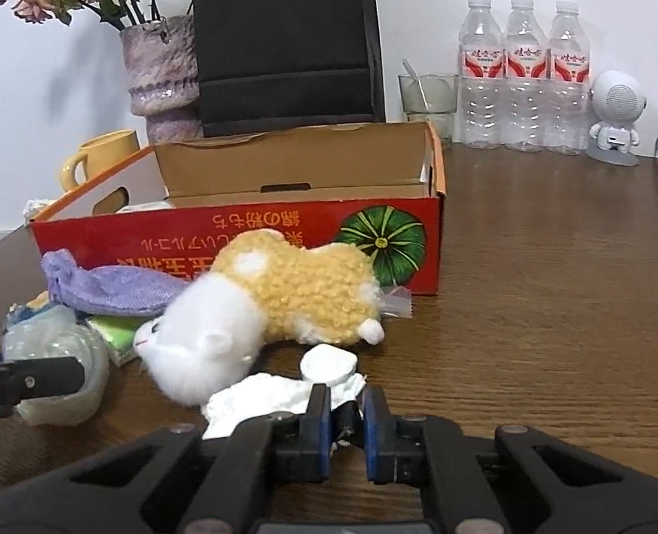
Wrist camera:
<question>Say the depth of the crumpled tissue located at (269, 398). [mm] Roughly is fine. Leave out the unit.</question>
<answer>192</answer>
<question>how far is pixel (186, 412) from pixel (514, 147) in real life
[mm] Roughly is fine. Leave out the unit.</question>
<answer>587</answer>
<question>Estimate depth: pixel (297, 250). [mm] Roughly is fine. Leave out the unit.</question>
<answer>261</answer>
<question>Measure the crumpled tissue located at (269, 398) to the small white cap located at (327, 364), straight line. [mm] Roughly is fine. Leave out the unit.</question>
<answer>50</answer>
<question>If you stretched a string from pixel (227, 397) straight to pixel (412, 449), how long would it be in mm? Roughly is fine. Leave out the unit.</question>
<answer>131</answer>
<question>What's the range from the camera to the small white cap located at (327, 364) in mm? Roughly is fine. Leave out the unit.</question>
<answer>234</answer>
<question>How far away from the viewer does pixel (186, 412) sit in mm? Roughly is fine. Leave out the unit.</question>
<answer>229</answer>
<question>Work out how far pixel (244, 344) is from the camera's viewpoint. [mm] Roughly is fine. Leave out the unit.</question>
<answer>227</answer>
